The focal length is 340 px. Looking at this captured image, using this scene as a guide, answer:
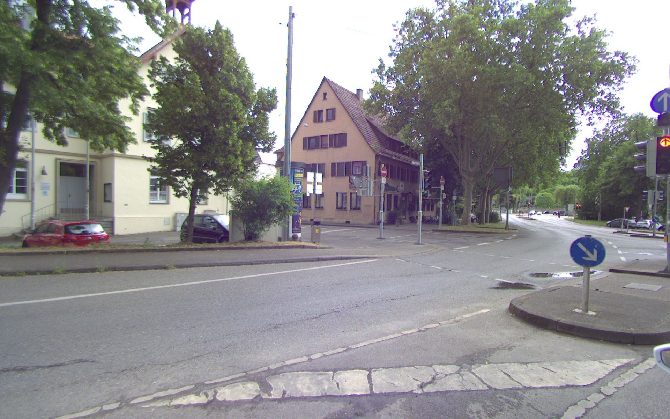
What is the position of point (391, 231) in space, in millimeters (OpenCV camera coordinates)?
(3676, 1266, 23515)

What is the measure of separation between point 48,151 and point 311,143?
2218 centimetres

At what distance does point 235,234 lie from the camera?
13.6 m

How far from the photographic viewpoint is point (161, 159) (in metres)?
11.2

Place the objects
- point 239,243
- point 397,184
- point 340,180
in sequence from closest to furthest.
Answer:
point 239,243, point 340,180, point 397,184

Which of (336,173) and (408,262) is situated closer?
(408,262)

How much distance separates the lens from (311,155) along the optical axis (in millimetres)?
36278

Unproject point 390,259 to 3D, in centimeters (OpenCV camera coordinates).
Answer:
(161, 138, 1047)

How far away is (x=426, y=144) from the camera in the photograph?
35.8 metres

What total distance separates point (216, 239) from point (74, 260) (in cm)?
496

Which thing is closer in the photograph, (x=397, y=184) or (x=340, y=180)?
(x=340, y=180)

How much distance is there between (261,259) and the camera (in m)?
9.20

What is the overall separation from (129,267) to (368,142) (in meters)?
27.0

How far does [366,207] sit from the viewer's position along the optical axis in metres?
32.7

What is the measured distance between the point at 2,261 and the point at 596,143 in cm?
9070

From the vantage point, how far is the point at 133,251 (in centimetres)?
908

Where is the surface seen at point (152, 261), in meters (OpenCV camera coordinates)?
(-4.32, 1.10, 8.00)

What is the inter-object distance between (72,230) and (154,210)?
1022 centimetres

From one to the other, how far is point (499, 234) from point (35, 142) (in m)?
28.5

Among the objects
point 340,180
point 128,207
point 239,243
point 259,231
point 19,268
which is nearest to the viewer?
point 19,268

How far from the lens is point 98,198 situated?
2183 centimetres

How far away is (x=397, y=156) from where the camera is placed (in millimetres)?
36523

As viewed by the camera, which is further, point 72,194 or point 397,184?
point 397,184
